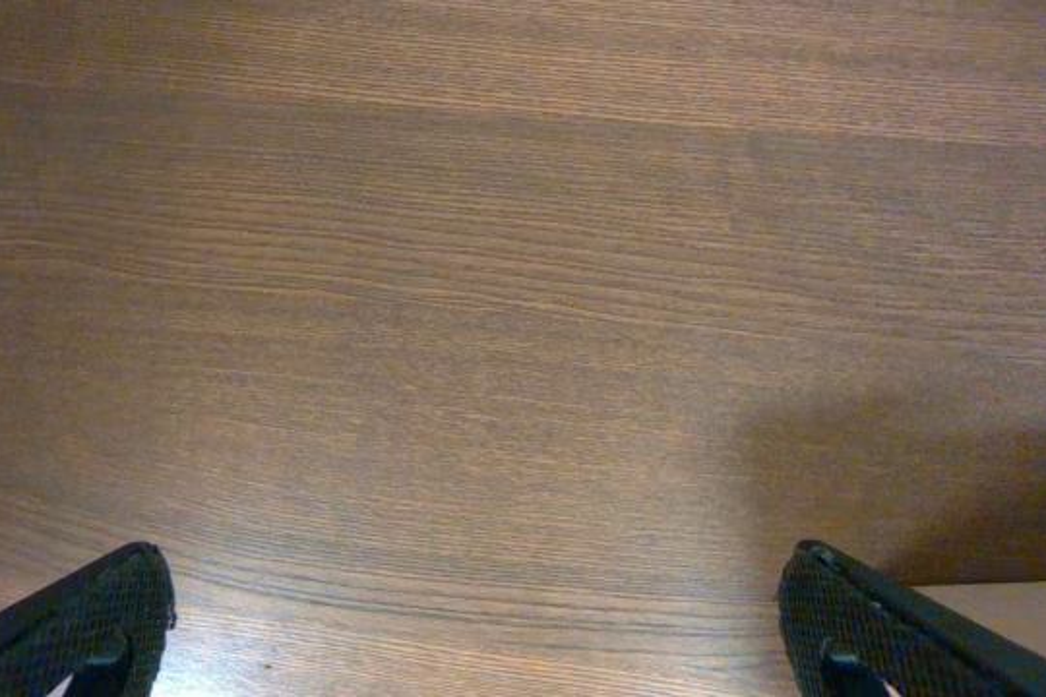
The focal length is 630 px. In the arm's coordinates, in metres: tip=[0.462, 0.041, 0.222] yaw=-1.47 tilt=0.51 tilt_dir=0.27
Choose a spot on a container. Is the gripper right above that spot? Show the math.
Container: at (1023, 595)
Where the gripper would land: (522, 435)
Error right in the image ≈ 0.244 m
Error up in the image ≈ -0.074 m
Image right, in the arm's axes = (cos(yaw), sin(yaw)) = (cos(-1.47), sin(-1.47)) = (0.101, -0.995)
Image up, in the arm's axes = (-sin(yaw), cos(yaw)) = (0.995, 0.101)
Move = error right × image right + error up × image up = 0.244 × (0.101, -0.995) + (-0.074) × (0.995, 0.101) = (-0.049, -0.250) m
New position = tip + move = (0.462, 0.041) + (-0.049, -0.250) = (0.413, -0.209) m
Distance to move = √((-0.049)² + (-0.250)²) = 0.255 m
Lined up (within 0.02 m)? 0.255 ≥ 0.02, so no
